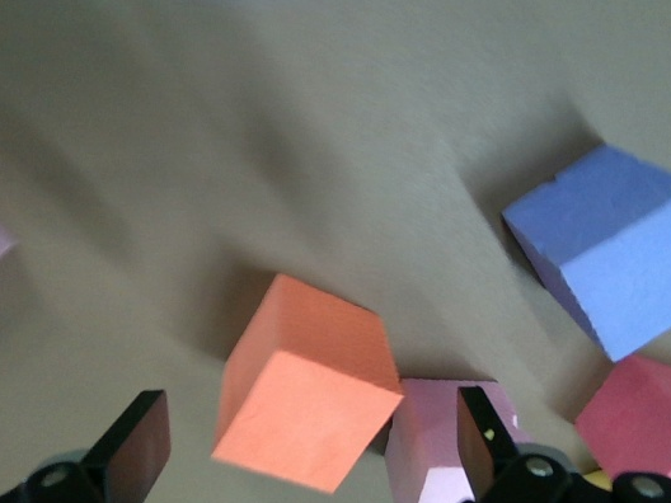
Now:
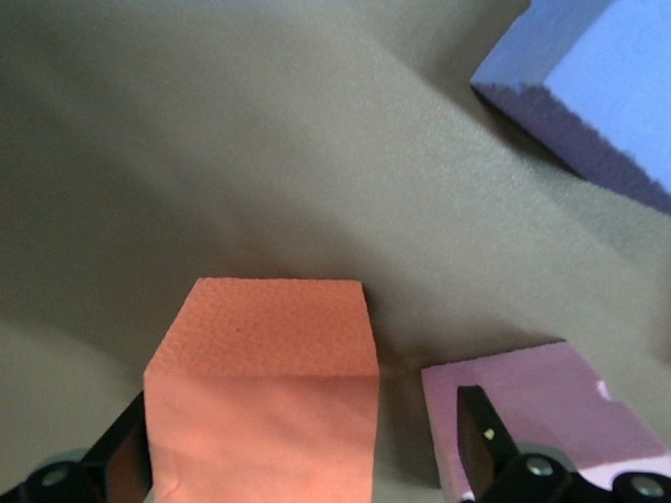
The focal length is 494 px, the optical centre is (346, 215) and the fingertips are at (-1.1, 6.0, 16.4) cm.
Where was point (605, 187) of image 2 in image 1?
[558, 303]
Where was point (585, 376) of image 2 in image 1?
[507, 410]
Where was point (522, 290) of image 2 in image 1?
[482, 344]
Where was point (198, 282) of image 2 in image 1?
[279, 277]
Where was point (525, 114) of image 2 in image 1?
[533, 257]
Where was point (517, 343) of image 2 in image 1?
[467, 376]
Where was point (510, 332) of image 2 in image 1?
[465, 368]
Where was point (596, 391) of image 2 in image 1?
[511, 422]
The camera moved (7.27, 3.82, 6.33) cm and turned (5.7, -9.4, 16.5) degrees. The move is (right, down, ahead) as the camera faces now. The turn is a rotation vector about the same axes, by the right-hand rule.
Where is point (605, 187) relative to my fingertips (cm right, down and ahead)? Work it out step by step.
Same point in image 1: (558, 303)
Lens distortion: small
Without the rotation = (558, 303) rotated by (-5.7, 9.4, -16.5) degrees = (693, 281)
Disparity in y = 281 - 187 = 94 px
Pixels from centre = 281 - 215 = 66 px
Depth = (focal length × move down - pixels from centre × move ahead) / disparity = (494 × 3.82 - 66 × 6.33) / 94 = (1887.08 - 417.78) / 94 = 1469.3 / 94 = 15.6 cm
Right of the camera = (x - centre x) × depth / focal length = (605 - 346) × 15.6 / 494 = 8.2 cm
Down from the camera = (y - centre y) × depth / focal length = (187 - 215) × 15.6 / 494 = -0.9 cm
Offset = (right, down, depth) - fingertips = (8.2, -0.9, 15.6) - (-1.1, 6.0, 16.4) = (9.3, -6.9, -0.8) cm
Between the fingers? no
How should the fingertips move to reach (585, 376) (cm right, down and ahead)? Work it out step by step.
Same point in image 1: (507, 410)
Lens distortion: small
Without the rotation = (507, 410) rotated by (-5.7, 9.4, -16.5) degrees = (676, 413)
Disparity in x = 676 - 585 = 91 px
Pixels from centre = 676 - 346 = 330 px
Depth = (focal length × move right - pixels from centre × move ahead) / disparity = (494 × 7.27 - 330 × 6.33) / 91 = (3591.38 - 2088.9) / 91 = 1502.48 / 91 = 16.5 cm
Right of the camera ≈ 8.1 cm
Down from the camera ≈ 5.5 cm
Offset = (right, down, depth) - fingertips = (8.1, 5.5, 16.5) - (-1.1, 6.0, 16.4) = (9.2, -0.5, 0.1) cm
Between the fingers? no
